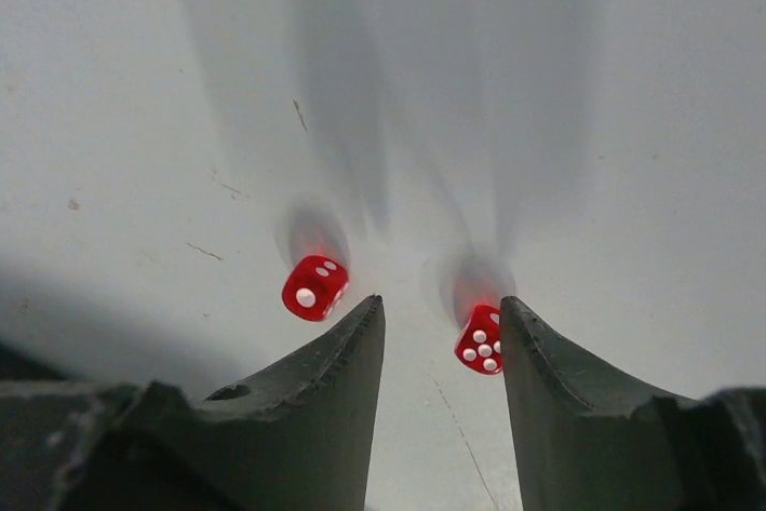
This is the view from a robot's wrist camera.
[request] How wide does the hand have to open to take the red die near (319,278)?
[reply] 0.018m.
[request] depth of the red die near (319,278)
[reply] 0.158m.
